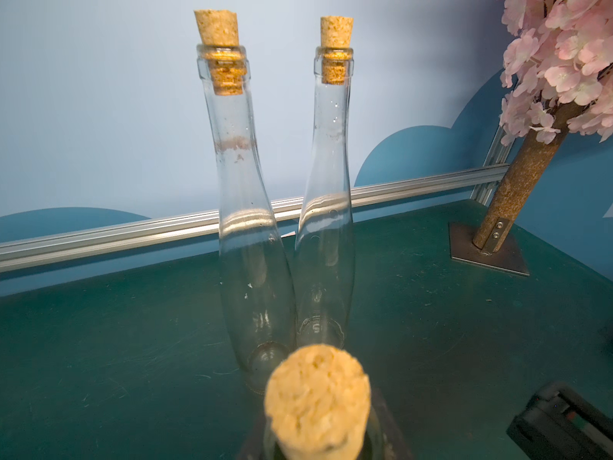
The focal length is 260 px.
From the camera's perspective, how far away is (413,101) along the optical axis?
53.8 cm

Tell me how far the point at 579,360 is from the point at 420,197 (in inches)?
16.39

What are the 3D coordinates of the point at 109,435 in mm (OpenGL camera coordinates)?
(-212, -208, -274)

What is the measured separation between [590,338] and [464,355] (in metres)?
0.219

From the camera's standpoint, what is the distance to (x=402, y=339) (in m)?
0.367

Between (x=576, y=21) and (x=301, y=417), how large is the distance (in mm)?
506

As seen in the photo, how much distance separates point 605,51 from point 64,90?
663mm

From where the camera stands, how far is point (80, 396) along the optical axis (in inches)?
12.09

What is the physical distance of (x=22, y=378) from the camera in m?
0.325

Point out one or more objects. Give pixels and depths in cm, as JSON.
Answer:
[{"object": "cork", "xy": [317, 397], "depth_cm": 7.0}]

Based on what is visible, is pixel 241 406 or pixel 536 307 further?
pixel 536 307

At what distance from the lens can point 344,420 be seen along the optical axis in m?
0.065

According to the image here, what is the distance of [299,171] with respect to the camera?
527 millimetres

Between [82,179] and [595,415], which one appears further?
[82,179]

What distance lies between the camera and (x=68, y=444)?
269 mm

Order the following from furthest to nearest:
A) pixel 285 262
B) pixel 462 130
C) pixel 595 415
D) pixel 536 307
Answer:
pixel 462 130 > pixel 536 307 > pixel 285 262 > pixel 595 415

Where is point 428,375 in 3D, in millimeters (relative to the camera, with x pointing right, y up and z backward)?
(164, -183, -323)

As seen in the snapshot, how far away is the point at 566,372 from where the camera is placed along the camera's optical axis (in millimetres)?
325
